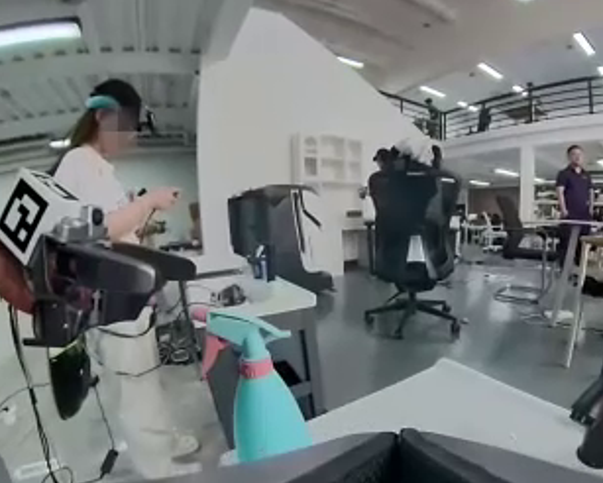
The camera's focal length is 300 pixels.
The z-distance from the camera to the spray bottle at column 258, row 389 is 28.6 cm.
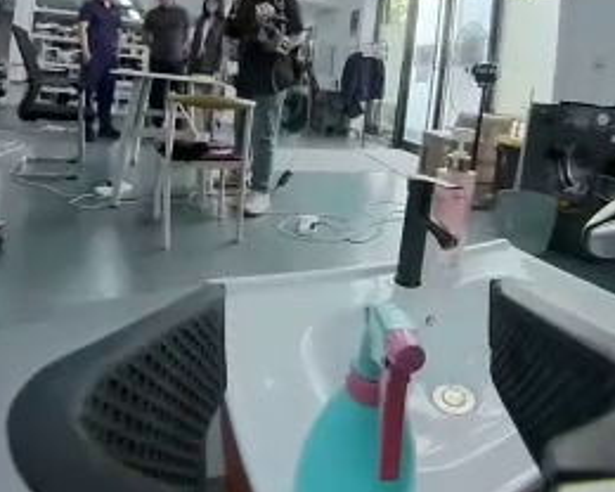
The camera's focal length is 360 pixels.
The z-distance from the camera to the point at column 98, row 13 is 287.7 cm.
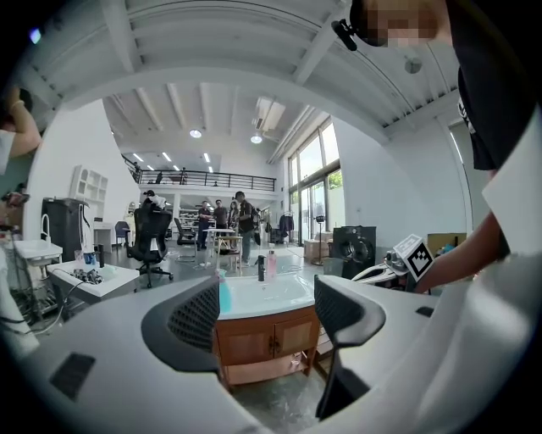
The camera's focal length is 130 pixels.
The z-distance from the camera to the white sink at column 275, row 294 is 68.6 cm.
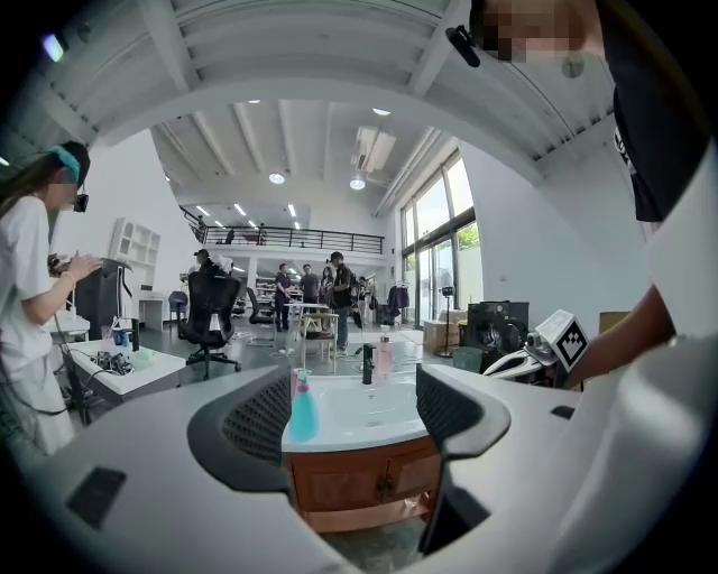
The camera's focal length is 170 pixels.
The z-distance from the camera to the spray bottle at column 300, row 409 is 35.9 cm.
